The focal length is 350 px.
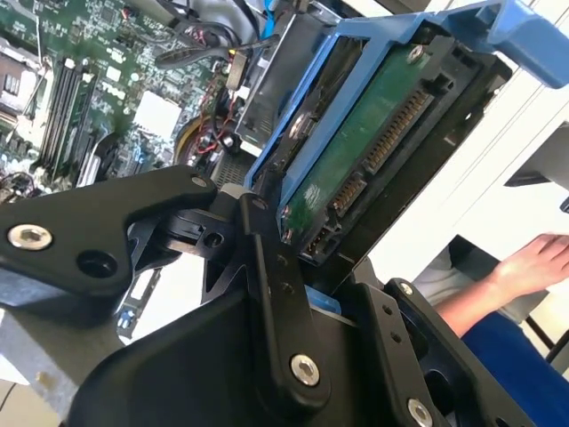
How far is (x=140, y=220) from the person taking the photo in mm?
87

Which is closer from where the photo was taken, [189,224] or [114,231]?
[114,231]

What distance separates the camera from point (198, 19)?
1.266 ft

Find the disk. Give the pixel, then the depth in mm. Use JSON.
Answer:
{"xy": [364, 151], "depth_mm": 103}

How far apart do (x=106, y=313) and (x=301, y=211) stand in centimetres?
7.1

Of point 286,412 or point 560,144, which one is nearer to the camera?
point 286,412

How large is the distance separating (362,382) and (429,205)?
49.3 cm

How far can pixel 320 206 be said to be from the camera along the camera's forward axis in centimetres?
11.2

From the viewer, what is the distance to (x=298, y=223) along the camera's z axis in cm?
12.1

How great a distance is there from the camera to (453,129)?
94 millimetres

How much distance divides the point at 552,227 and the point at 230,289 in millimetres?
755

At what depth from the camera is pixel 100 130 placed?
43.4 centimetres

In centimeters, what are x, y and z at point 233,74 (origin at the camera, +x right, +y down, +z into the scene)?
(-5.0, -13.9, 35.7)

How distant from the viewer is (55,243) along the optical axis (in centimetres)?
6.7

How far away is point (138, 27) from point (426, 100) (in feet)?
1.296

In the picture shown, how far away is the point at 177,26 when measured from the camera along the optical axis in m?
0.387

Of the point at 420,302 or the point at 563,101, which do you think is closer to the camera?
the point at 420,302

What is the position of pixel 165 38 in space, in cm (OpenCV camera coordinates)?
(-13.2, -19.4, 39.3)
